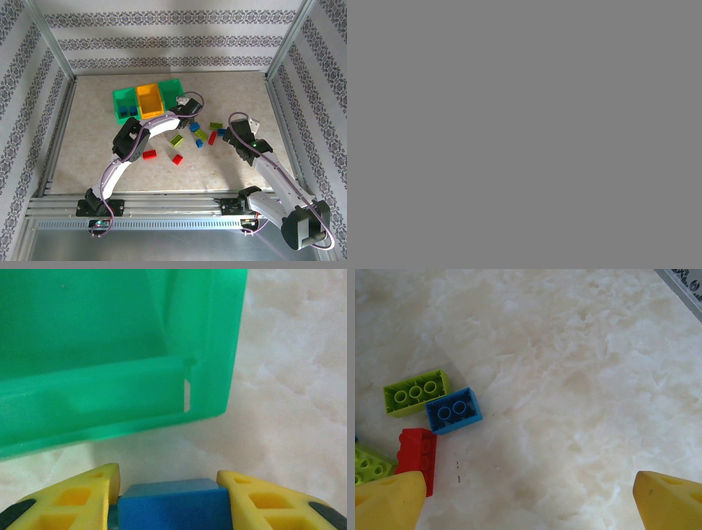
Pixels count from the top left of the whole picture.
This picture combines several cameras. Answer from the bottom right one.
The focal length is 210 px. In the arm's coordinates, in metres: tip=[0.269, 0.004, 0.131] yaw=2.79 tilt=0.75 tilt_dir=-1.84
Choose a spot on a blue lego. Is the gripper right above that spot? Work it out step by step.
Blue lego: at (453, 410)
Where the gripper would land: (538, 473)
Gap right in the picture ≈ -0.082 m
Gap up in the picture ≈ 0.061 m
Picture right, in the arm's axes = (cos(yaw), sin(yaw)) = (cos(2.79), sin(2.79)) = (-0.939, 0.344)
Picture up, in the arm's axes = (-sin(yaw), cos(yaw)) = (-0.344, -0.939)
Move = gap right * picture right + gap up * picture up = -0.082 * (-0.939, 0.344) + 0.061 * (-0.344, -0.939) = (0.056, -0.085) m
Goal = tip + move = (0.269, 0.004) + (0.056, -0.085) = (0.325, -0.081) m
Distance to move = sqrt(0.056^2 + (-0.085)^2) = 0.102 m
Lined up (within 0.02 m)? 0.102 >= 0.02, so no
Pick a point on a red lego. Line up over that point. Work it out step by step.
Red lego: at (418, 456)
Where the gripper would land: (538, 473)
Gap right in the picture ≈ -0.107 m
Gap up in the picture ≈ 0.016 m
Picture right, in the arm's axes = (cos(yaw), sin(yaw)) = (cos(2.79), sin(2.79)) = (-0.939, 0.344)
Picture up, in the arm's axes = (-sin(yaw), cos(yaw)) = (-0.344, -0.939)
Move = gap right * picture right + gap up * picture up = -0.107 * (-0.939, 0.344) + 0.016 * (-0.344, -0.939) = (0.095, -0.052) m
Goal = tip + move = (0.269, 0.004) + (0.095, -0.052) = (0.364, -0.048) m
Distance to move = sqrt(0.095^2 + (-0.052)^2) = 0.108 m
Lined up to begin with (within 0.02 m)? 0.108 >= 0.02, so no
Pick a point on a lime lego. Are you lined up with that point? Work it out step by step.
Lime lego: at (415, 392)
Where the gripper would land: (538, 473)
Gap right in the picture ≈ -0.127 m
Gap up in the picture ≈ 0.083 m
Picture right, in the arm's axes = (cos(yaw), sin(yaw)) = (cos(2.79), sin(2.79)) = (-0.939, 0.344)
Picture up, in the arm's axes = (-sin(yaw), cos(yaw)) = (-0.344, -0.939)
Move = gap right * picture right + gap up * picture up = -0.127 * (-0.939, 0.344) + 0.083 * (-0.344, -0.939) = (0.091, -0.122) m
Goal = tip + move = (0.269, 0.004) + (0.091, -0.122) = (0.360, -0.118) m
Distance to move = sqrt(0.091^2 + (-0.122)^2) = 0.152 m
Lined up (within 0.02 m)? 0.152 >= 0.02, so no
